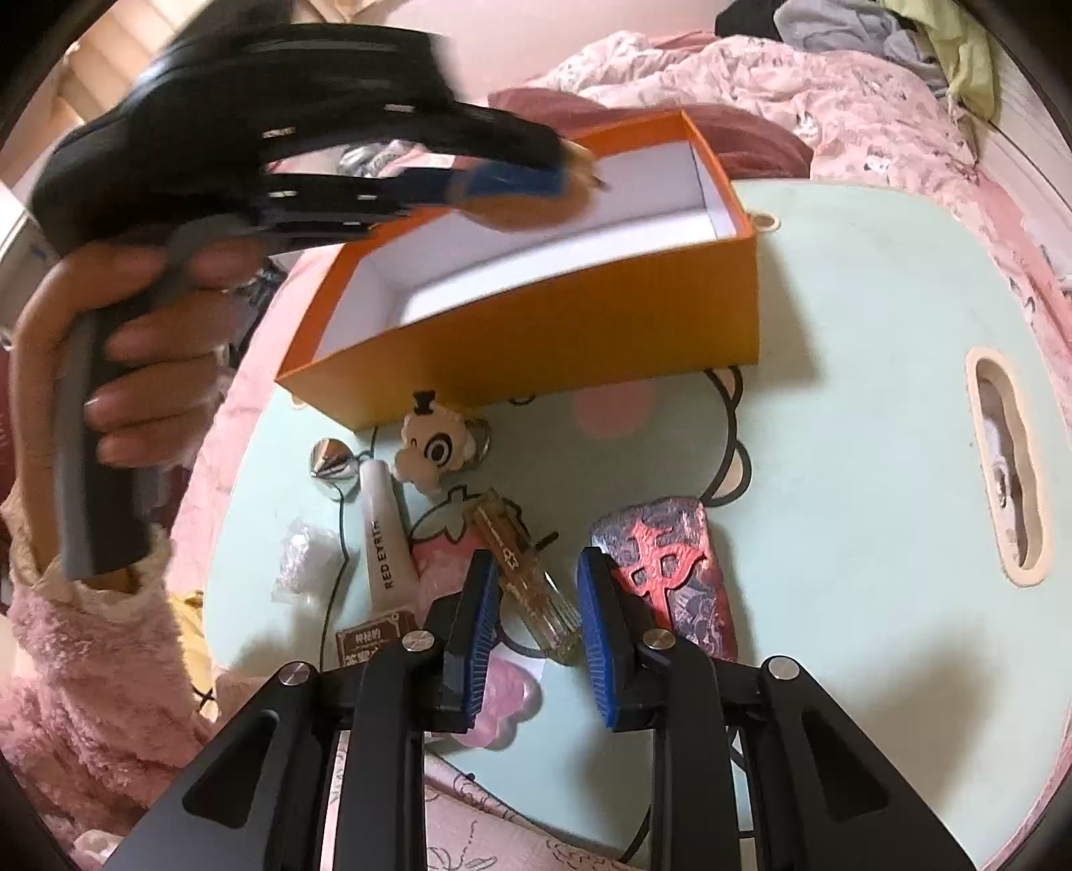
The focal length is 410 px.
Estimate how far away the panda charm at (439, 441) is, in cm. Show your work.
Physical span: about 4.0 cm
Opposite edges: (415, 486), (456, 411)
Span in pixels = sqrt((456 - 415)^2 + (486 - 411)^2) = 85 px
Distance = focal length * physical span / span in pixels = 410 * 4.0 / 85 = 19.3 cm
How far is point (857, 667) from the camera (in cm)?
9.6
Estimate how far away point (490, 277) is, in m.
0.270
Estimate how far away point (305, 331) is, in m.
0.227
